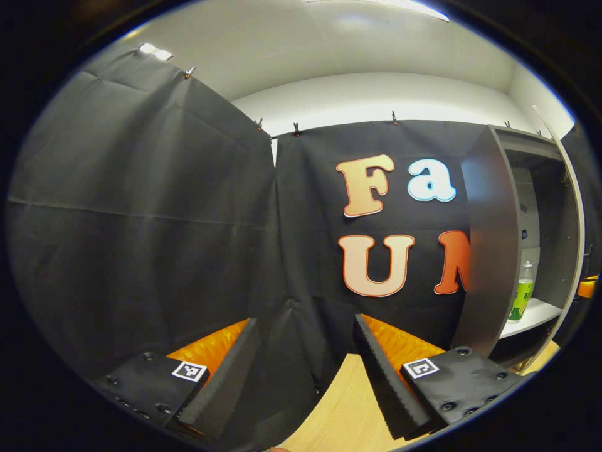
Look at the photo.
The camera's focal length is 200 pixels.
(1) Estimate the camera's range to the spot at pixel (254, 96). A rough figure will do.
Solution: Around 1.69 meters.
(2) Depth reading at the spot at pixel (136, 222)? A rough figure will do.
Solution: Around 0.33 meters.
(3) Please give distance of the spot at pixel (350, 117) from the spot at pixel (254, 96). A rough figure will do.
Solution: Around 1.36 meters.
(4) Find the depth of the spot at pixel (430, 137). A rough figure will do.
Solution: Around 0.78 meters.
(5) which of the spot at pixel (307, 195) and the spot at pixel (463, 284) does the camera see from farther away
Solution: The spot at pixel (307, 195).
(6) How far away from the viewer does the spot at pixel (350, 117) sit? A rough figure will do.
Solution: Around 1.00 meters.
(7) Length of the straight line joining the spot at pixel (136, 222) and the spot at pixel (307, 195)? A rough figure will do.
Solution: Around 0.81 meters.
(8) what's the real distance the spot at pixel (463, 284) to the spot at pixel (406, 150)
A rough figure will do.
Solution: Around 0.76 meters.
